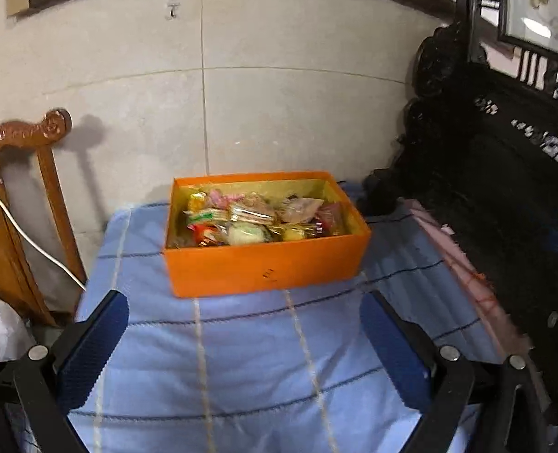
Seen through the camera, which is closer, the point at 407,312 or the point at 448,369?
the point at 448,369

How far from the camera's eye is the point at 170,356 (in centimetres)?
37.0

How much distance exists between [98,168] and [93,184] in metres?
0.050

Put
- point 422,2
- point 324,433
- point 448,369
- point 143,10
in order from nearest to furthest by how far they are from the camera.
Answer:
1. point 448,369
2. point 324,433
3. point 143,10
4. point 422,2

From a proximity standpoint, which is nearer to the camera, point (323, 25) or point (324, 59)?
point (323, 25)

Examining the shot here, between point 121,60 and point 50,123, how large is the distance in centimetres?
19.4

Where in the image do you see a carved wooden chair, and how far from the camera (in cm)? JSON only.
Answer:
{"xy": [1, 256], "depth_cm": 44.3}

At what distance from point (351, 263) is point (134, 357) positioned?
0.393 metres

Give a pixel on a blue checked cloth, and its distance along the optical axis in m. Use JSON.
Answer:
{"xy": [247, 371], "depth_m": 0.370}

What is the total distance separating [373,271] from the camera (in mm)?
545

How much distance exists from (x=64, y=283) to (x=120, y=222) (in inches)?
18.02

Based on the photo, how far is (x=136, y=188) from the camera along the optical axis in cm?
62.0

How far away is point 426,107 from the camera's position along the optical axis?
543 millimetres

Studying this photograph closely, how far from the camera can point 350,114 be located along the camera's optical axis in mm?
619

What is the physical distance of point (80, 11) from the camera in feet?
1.084

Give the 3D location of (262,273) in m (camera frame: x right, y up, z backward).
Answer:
(-0.025, -0.076, -0.456)

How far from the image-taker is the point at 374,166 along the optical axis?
0.726 m

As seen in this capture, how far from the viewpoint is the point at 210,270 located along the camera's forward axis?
16.78 inches

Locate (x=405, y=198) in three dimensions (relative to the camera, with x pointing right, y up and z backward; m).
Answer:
(0.334, 0.071, -0.693)

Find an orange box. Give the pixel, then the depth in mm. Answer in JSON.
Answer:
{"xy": [271, 265], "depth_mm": 448}
